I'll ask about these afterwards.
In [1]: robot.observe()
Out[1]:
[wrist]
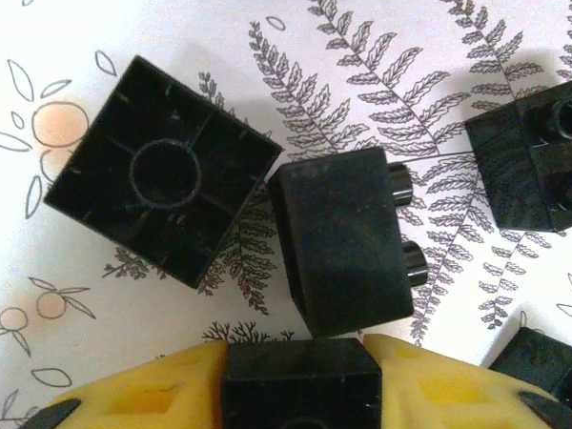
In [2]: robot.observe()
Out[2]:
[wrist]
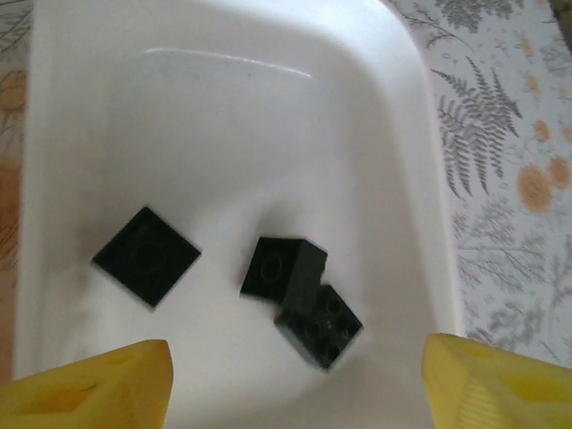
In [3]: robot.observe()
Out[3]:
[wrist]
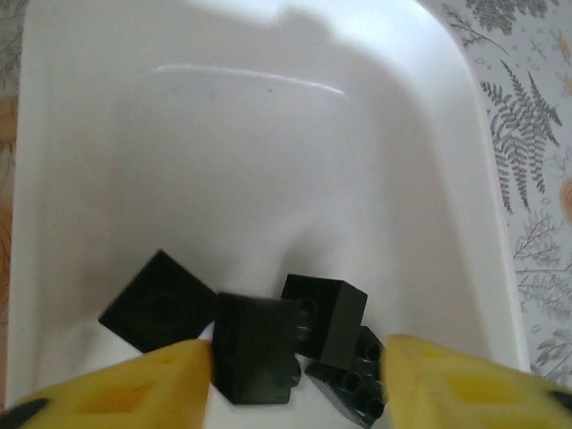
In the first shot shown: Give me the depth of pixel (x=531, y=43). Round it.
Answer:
approx. 10 centimeters
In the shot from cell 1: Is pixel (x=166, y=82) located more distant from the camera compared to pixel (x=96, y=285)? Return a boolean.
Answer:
false
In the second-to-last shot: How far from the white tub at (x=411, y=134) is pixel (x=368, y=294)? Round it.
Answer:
approx. 9 centimeters
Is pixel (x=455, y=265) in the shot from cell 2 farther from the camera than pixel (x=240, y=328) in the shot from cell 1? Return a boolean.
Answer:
true
